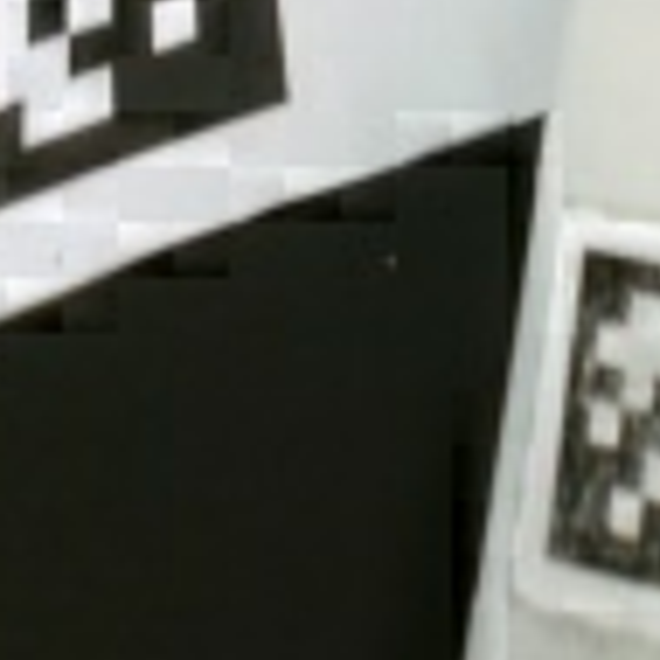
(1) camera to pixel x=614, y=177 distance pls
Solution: 3.9 in
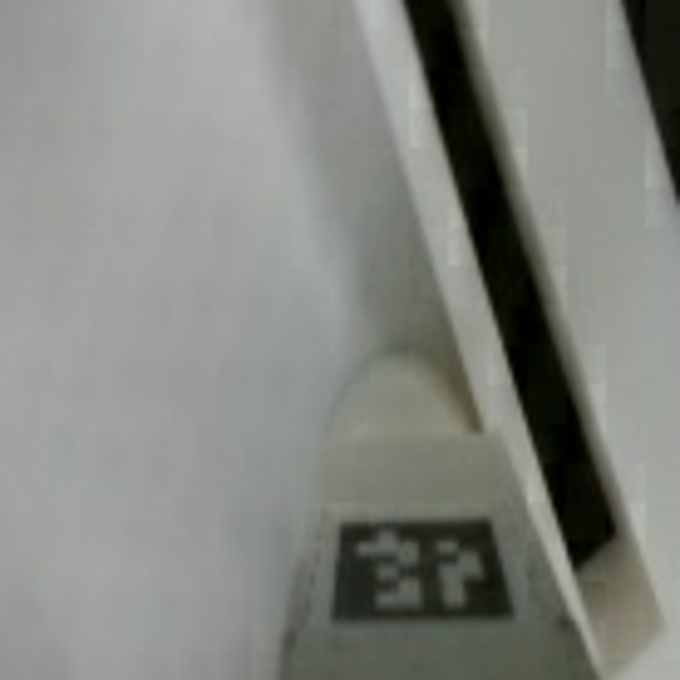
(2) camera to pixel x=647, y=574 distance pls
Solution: 5.3 in
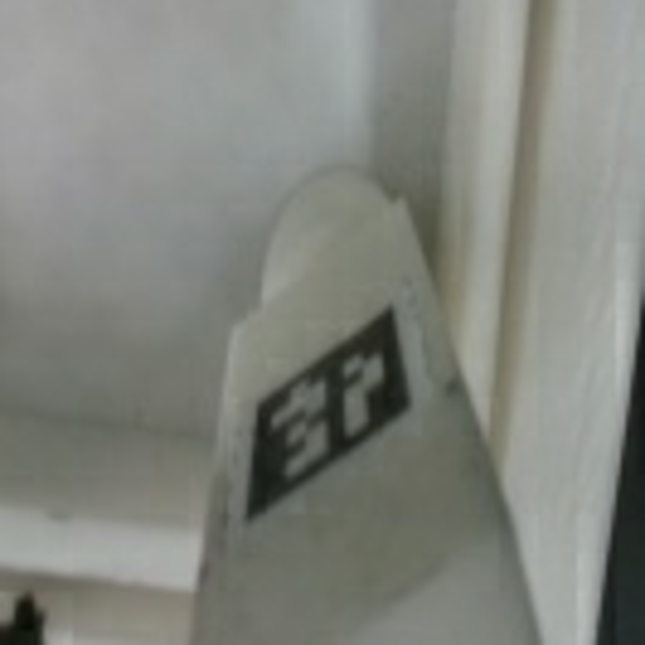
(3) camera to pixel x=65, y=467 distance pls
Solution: 5.9 in
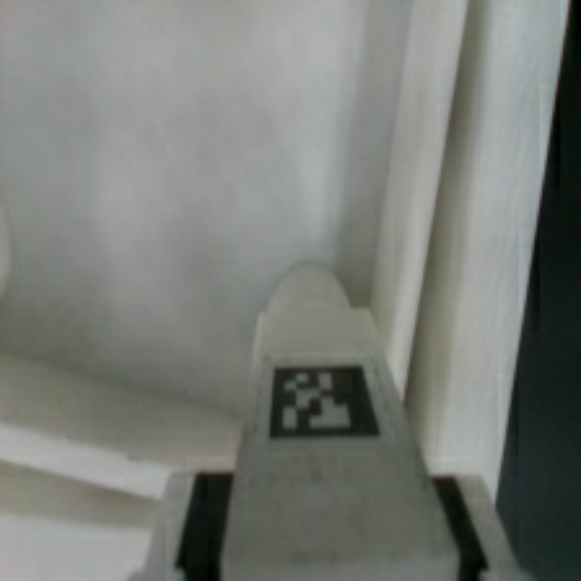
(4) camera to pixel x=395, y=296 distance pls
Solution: 5.1 in
